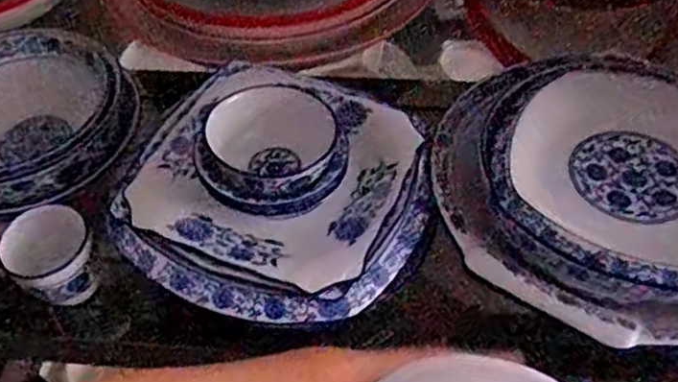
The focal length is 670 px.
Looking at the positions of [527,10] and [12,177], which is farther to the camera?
[527,10]

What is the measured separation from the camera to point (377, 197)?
1.688 feet

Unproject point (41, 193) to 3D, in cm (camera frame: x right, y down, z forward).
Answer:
(-25.1, 0.2, 56.2)

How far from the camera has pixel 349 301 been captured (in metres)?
0.476

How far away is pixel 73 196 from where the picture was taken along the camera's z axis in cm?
57.7

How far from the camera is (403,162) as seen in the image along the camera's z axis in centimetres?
53.6

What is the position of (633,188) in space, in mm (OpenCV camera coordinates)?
(227, -2, 514)

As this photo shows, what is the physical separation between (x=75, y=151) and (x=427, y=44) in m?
0.386

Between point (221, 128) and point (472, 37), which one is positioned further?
point (472, 37)

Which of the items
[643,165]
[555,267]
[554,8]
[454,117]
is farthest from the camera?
[554,8]

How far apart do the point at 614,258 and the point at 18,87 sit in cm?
54.7

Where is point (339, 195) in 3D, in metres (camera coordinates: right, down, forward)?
(0.000, 0.003, 0.530)

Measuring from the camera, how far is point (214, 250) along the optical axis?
47.9 cm

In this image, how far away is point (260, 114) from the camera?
517 mm

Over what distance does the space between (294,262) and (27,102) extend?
34.5 cm

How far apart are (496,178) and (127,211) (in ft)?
0.920

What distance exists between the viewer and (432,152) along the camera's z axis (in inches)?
22.25

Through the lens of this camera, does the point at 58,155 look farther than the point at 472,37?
No

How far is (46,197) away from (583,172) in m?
0.443

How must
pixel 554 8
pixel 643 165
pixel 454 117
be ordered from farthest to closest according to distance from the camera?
pixel 554 8
pixel 454 117
pixel 643 165

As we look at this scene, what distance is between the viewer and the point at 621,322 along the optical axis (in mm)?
458

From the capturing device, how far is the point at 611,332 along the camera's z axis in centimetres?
45.1

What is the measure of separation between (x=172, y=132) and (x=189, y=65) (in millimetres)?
192
